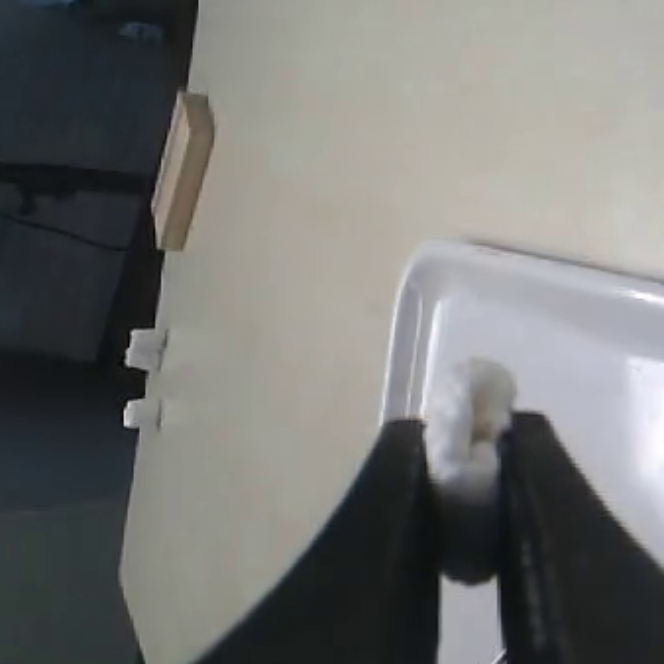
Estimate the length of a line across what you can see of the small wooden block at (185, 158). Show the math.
Actual span ≈ 12.1 cm
Opposite edges: (163, 248), (201, 95)
Span in pixels = √((201 − 163)² + (248 − 95)²) = 158 px
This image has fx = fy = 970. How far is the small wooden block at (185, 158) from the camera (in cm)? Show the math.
Depth = focal length × actual span ÷ span in pixels = 970 × 12.1 ÷ 158 = 74.3 cm
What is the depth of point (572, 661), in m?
0.068
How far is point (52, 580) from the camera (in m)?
1.445
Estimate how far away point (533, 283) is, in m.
0.286
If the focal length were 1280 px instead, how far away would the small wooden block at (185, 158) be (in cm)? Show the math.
Depth = focal length × actual span ÷ span in pixels = 1280 × 12.1 ÷ 158 = 98.0 cm
